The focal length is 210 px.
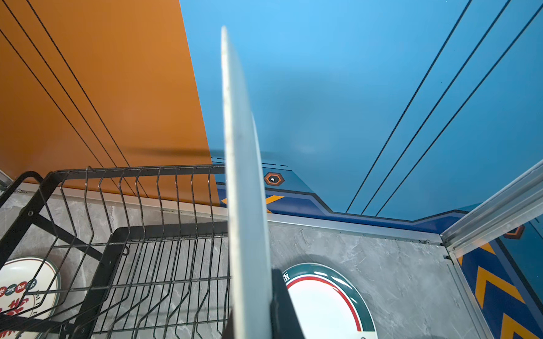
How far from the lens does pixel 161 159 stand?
44.2 centimetres

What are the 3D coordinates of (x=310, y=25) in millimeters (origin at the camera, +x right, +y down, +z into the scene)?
(46, -163, 247)

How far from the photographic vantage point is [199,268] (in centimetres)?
43.6

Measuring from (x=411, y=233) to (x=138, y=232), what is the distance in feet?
2.076

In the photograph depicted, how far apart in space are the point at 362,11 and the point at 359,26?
0.014 metres

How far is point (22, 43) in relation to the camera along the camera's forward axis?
11.25 inches

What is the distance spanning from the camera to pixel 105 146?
430mm

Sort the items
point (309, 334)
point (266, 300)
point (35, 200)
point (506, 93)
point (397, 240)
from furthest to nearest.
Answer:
point (397, 240) → point (309, 334) → point (506, 93) → point (35, 200) → point (266, 300)

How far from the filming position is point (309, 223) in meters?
0.524

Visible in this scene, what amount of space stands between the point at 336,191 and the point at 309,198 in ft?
0.207

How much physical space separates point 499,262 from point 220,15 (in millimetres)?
667

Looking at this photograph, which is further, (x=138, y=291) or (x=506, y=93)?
(x=138, y=291)

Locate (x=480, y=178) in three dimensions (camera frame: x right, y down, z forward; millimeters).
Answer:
(391, 15, 408)

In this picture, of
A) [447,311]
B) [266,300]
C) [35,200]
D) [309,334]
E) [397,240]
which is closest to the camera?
[266,300]

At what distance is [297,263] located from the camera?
0.460m

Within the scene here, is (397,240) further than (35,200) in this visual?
Yes

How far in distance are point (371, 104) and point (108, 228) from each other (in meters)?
0.598

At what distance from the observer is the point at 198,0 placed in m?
0.235

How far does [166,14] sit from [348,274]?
52.9 centimetres

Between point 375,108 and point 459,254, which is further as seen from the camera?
point 459,254

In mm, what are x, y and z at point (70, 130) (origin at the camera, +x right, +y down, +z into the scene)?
(-412, -75, 405)

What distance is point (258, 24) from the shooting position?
24.9cm

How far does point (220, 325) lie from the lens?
1.259ft
